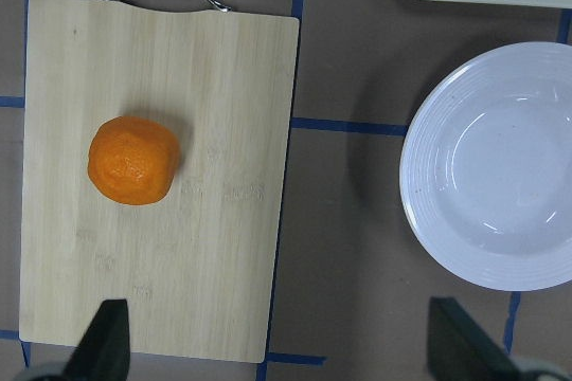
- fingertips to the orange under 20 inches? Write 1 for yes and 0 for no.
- 1
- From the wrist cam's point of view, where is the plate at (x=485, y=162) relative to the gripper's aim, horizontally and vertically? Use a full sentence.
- Pointing the fingers straight at the plate at (x=485, y=162) calls for a shift of 8.6 inches right and 0.0 inches up.
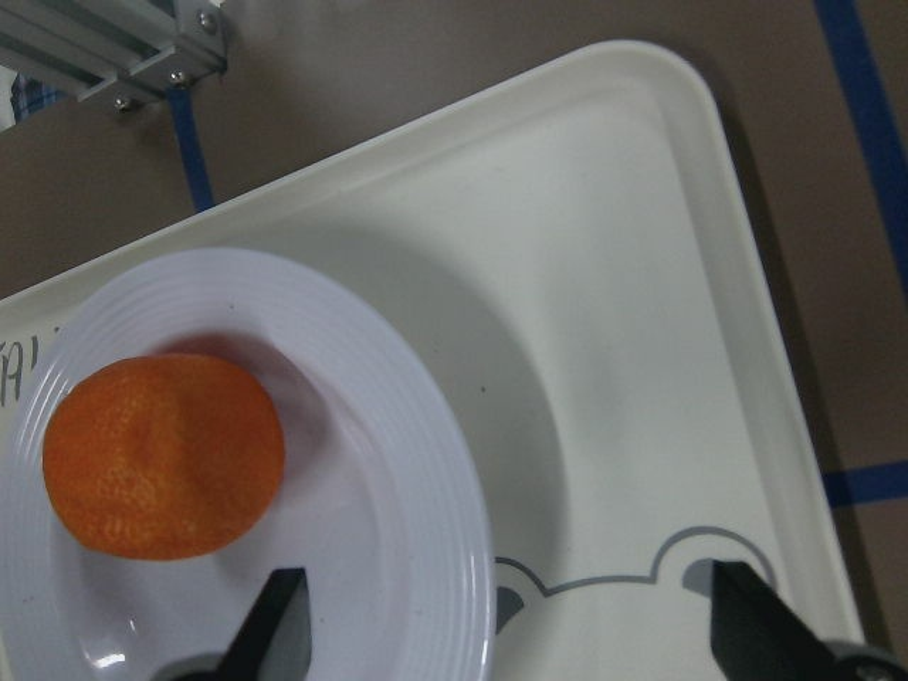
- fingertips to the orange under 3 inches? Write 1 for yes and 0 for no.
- 0
